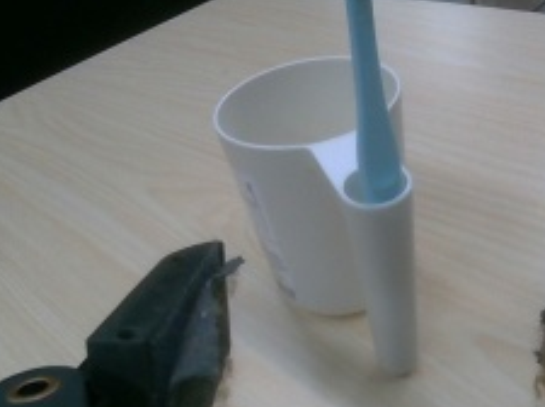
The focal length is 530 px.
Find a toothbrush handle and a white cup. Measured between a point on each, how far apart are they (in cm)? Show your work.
Toothbrush handle: at (376, 144), depth ~ 14.3 cm
White cup: at (299, 88), depth ~ 24.0 cm
Gap across the image ~ 5.2 cm
Depth gap = 24.0 - 14.3 = 9.7 cm
Total distance = sqrt(gap across the image**2 + depth gap**2) = sqrt(5.2**2 + 9.7**2) = 11.0 cm
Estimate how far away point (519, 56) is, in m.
0.409
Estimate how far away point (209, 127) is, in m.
0.400
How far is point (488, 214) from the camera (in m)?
0.286
